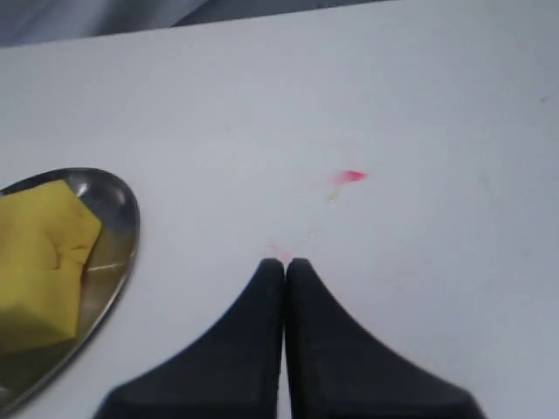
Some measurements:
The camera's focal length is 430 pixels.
Operator: does the spot at pixel x=106, y=319 exceed 30 inches in distance from the camera
Write 1 for yes and 0 for no.
Robot: 0
Operator: How far does the sponge seen at x=39, y=263 lie from the point of view of this shot (inches)?
Robot: The depth is 12.6 inches.
Operator: Find the distance between the spot at pixel x=544, y=195 and the camera. Use inches.
Robot: The camera is 12.5 inches from the spot at pixel x=544, y=195.
Operator: is the spot at pixel x=270, y=152 nearer to camera compared to the spot at pixel x=321, y=250
Write 1 for yes and 0 for no.
Robot: 0
Operator: How far into the scene is the spot at pixel x=552, y=345, counting from the camera (inches)?
Robot: Approximately 9.9 inches.
Operator: camera to the spot at pixel x=445, y=345 distance pls
Use inches.
Robot: Maybe 10.4 inches.
Operator: What is the depth value of the spot at pixel x=542, y=95 (inches)?
Robot: Estimated at 15.0 inches.
Operator: What's the distance between the spot at pixel x=321, y=250 and the sponge seen at x=39, y=263 (inches)?
Robot: ~8.3 inches
